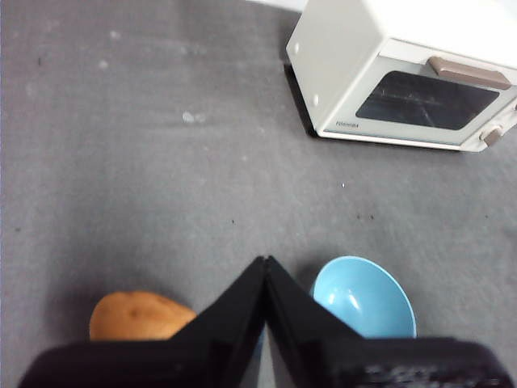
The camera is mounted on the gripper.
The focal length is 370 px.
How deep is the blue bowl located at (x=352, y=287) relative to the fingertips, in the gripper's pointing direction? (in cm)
26.1 cm
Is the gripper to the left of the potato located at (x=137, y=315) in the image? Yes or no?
no
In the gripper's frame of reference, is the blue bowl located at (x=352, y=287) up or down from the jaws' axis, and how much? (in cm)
down: 18.2 cm
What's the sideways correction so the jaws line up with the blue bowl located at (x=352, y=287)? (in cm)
right: 10.2 cm
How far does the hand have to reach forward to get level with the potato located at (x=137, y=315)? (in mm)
136 mm
